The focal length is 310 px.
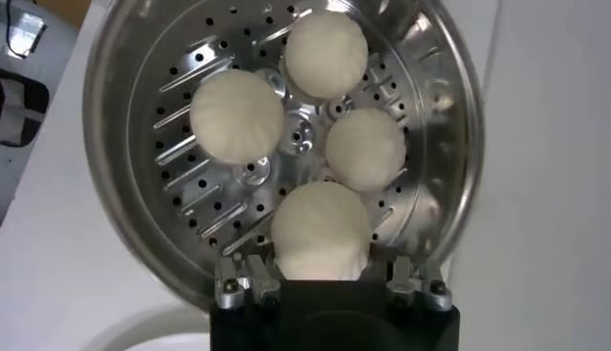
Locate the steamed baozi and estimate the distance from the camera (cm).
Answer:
[322,232], 24.5 cm

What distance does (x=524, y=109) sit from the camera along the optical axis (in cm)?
56.4

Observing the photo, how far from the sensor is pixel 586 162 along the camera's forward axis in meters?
0.602

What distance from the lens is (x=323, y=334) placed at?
12.6cm

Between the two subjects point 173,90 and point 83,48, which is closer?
point 173,90

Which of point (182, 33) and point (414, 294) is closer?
point (414, 294)

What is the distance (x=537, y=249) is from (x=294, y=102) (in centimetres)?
54.4

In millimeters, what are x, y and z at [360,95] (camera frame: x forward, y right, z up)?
(308, 51, 80)

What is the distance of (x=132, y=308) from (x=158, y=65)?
0.951 ft

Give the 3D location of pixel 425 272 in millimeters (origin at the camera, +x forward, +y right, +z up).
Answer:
(165, 61, -50)

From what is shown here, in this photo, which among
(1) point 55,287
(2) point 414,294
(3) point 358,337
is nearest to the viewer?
(3) point 358,337

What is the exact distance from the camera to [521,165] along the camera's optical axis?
55.7 cm

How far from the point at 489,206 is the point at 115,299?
0.568 meters

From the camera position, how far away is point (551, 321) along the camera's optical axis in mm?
555

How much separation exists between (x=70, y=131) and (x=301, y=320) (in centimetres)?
37.9

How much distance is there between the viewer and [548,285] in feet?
1.843

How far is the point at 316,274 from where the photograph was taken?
239 millimetres

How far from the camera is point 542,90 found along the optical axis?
0.576 metres
